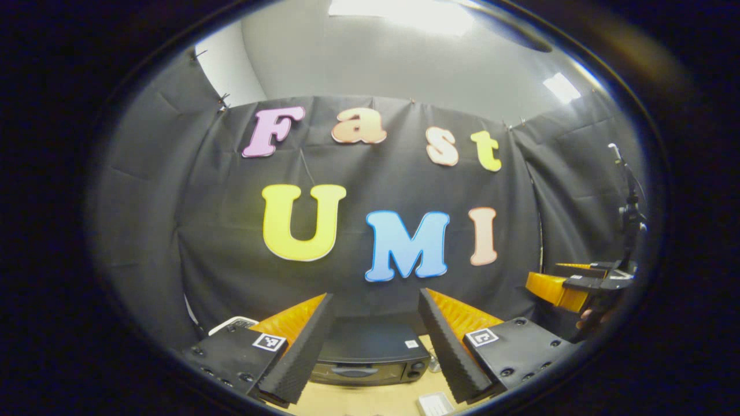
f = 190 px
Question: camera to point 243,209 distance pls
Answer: I'd estimate 663 mm.

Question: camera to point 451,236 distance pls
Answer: I'd estimate 789 mm.

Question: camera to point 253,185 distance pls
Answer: I'd estimate 688 mm.

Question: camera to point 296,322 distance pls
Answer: I'd estimate 91 mm.

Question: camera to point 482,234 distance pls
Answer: I'd estimate 805 mm.

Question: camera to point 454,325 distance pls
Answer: I'd estimate 81 mm.

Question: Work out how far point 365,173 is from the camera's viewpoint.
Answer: It's roughly 780 mm from the lens.

